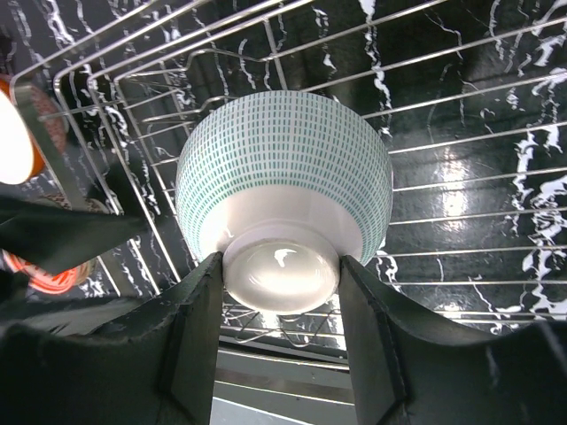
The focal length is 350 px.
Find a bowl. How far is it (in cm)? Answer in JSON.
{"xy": [283, 169], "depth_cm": 13.1}
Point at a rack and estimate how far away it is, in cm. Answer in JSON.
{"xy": [461, 88], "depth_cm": 24.8}
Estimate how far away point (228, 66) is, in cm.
30.9
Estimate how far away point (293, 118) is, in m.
0.138
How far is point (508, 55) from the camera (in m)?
0.229
